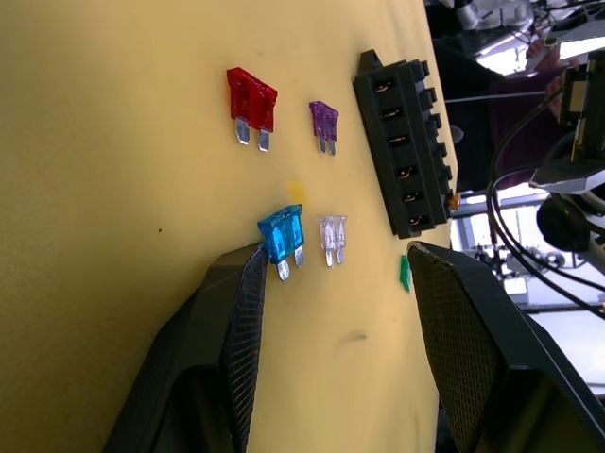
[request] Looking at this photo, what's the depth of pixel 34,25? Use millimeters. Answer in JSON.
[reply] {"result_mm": 60}
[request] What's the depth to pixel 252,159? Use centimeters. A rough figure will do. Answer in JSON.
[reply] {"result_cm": 11}
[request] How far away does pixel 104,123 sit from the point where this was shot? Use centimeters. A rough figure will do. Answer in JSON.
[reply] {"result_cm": 7}
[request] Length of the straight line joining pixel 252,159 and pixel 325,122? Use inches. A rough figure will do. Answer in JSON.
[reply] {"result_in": 2}
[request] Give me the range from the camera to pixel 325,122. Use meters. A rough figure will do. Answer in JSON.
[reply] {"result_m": 0.15}
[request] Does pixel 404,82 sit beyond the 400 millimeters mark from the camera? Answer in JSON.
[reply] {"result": false}
